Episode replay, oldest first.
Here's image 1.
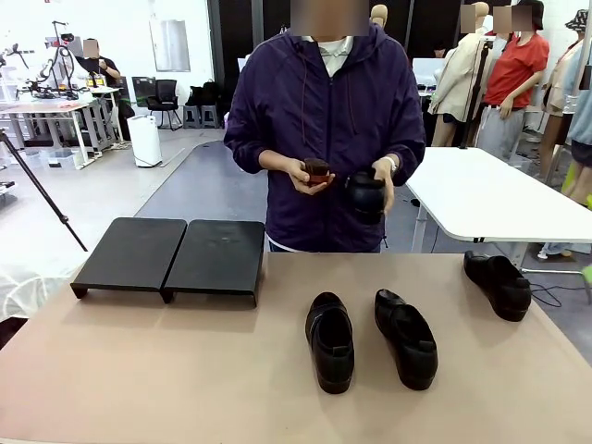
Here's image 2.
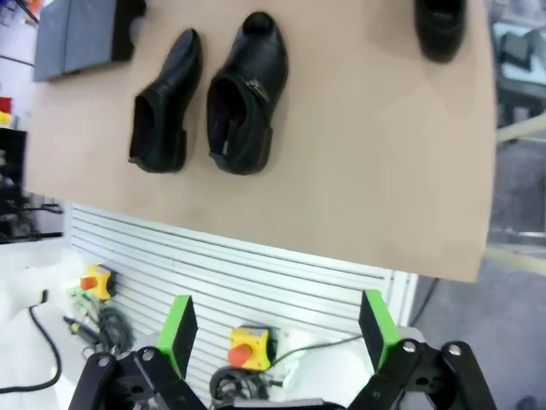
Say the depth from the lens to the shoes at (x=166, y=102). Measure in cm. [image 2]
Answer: approximately 44.5 centimeters
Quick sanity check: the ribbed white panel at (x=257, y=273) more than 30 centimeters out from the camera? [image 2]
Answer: yes
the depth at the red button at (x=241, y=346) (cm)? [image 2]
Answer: approximately 56.7 centimeters
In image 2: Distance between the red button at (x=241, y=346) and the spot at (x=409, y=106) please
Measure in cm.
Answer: approximately 51.2 centimeters
